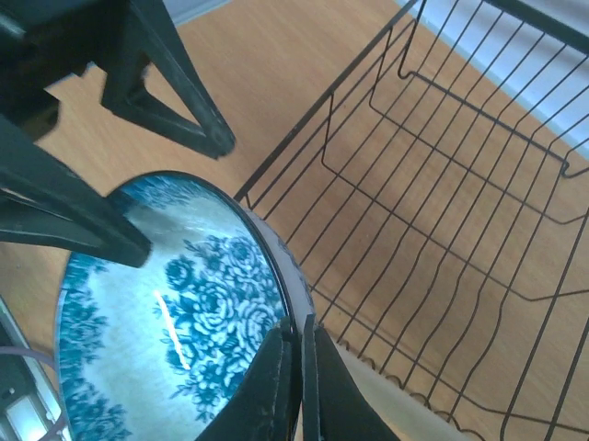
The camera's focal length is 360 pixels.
in this photo, which way does the blue-and-white patterned bowl seen at 158,340 have to slide to end up at the dish rack seen at 424,193: right or left?
right
depth check: moving the dish rack seen at 424,193 to the blue-and-white patterned bowl seen at 158,340, does it go closer to the camera or farther from it?
closer
In the image, should the blue-and-white patterned bowl seen at 158,340 move up or down to reach the dish rack seen at 424,193?
up
